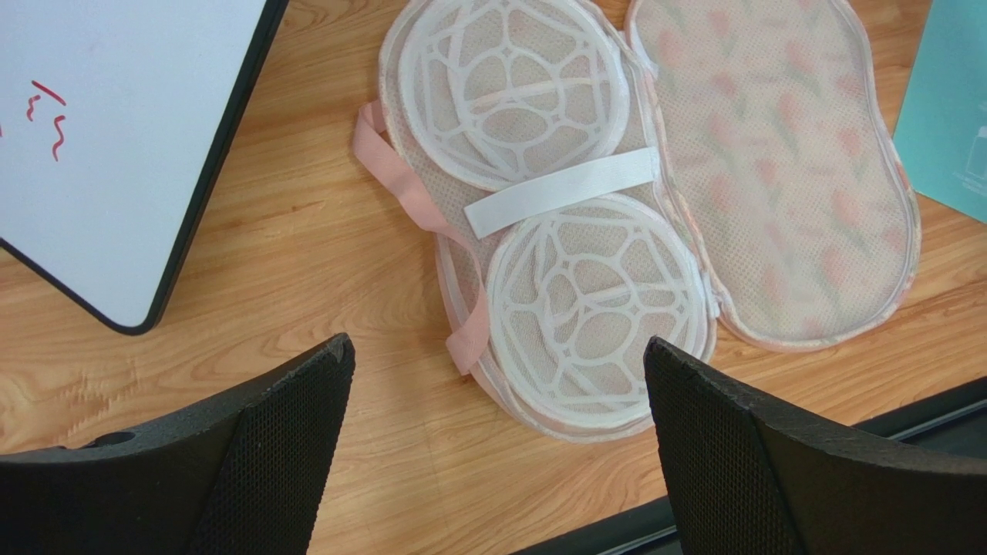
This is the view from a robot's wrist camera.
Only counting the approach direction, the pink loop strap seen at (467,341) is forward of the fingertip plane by 6.7 cm.
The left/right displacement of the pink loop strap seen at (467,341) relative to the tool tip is 1.7 cm to the left.
